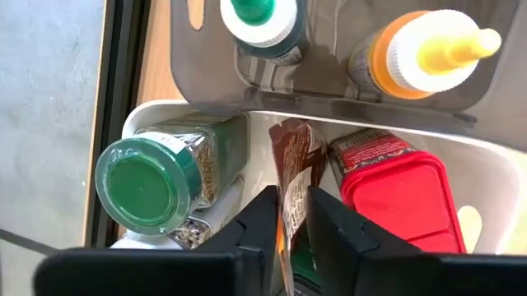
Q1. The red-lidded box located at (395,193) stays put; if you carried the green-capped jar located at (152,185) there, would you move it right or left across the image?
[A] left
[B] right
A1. B

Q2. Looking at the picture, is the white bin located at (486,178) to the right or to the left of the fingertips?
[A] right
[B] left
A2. A

